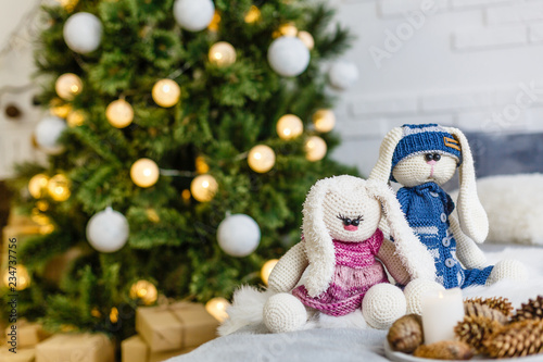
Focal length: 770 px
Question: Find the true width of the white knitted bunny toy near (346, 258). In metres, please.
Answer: 0.181 metres

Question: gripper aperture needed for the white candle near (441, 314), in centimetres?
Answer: 4.4 centimetres

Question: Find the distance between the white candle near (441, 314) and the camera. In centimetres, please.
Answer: 80.5 centimetres

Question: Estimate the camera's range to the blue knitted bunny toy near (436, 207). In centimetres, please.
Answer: 104.3 centimetres

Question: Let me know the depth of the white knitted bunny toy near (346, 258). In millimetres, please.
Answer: 961 millimetres

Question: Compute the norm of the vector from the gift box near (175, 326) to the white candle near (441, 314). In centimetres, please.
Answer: 71.8 centimetres

